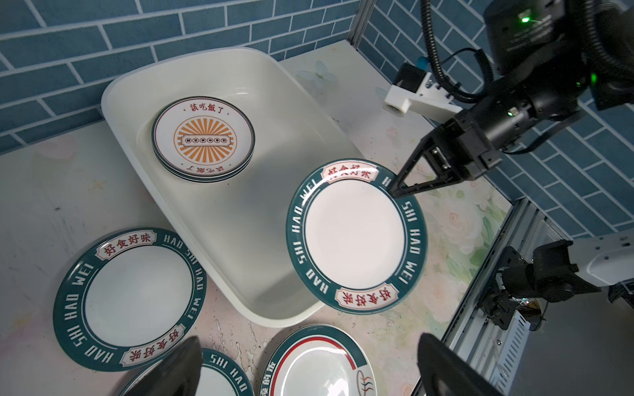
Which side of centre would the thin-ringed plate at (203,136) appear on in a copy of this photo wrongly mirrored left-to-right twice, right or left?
Left
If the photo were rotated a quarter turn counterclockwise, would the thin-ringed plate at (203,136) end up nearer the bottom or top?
Bottom
